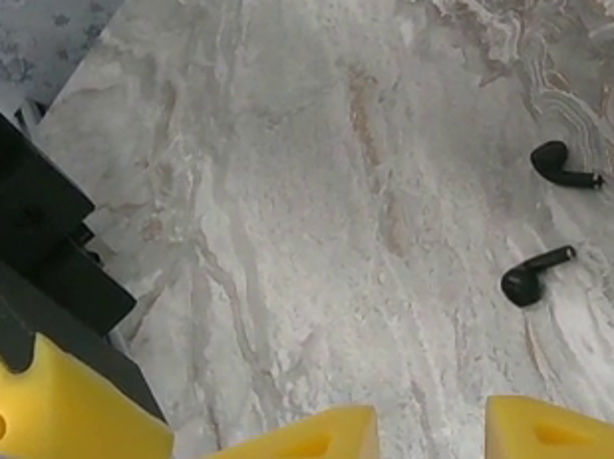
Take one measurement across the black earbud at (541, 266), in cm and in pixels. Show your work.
Physical span ≈ 2.8 cm
Opposite edges: (509, 299), (560, 248)
Apparent span = √((560 - 509)² + (299 - 248)²) = 72 px
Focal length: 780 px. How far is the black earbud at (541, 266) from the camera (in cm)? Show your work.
Distance = focal length × physical span / apparent span = 780 × 2.8 / 72 = 30.3 cm
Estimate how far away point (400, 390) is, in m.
0.334
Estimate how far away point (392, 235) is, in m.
0.370
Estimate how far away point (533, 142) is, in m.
0.341
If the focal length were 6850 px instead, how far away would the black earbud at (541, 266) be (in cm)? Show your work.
Distance = focal length × physical span / apparent span = 6850 × 2.8 / 72 = 266.4 cm
